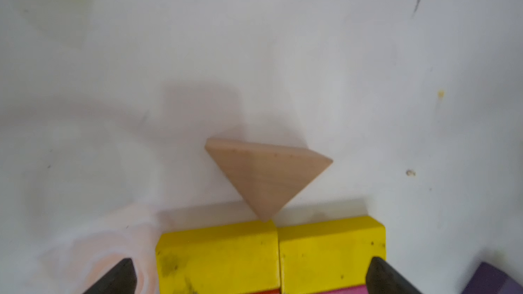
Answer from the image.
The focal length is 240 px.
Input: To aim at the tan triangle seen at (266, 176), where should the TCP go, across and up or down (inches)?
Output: Right by 0.2 inches and up by 1.1 inches
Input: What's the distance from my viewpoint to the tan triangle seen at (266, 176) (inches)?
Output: 4.1 inches
